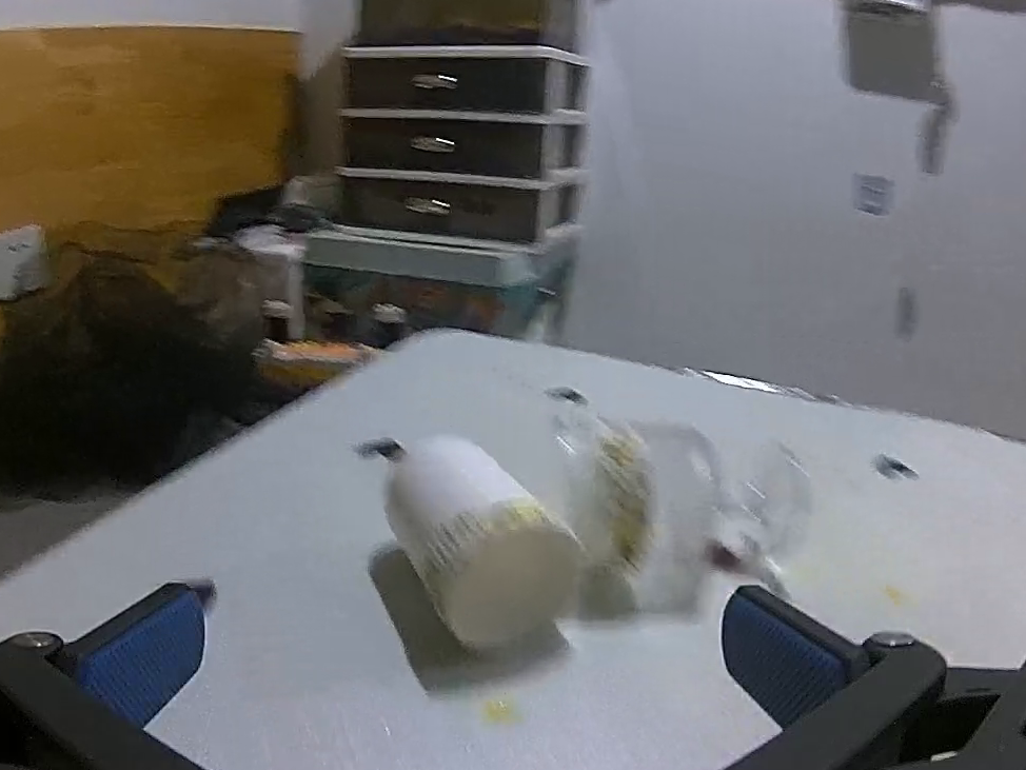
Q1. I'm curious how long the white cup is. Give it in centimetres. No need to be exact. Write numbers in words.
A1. ten centimetres

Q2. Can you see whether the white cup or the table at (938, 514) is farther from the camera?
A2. the table

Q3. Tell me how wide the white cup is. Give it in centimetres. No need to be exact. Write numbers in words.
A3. six centimetres

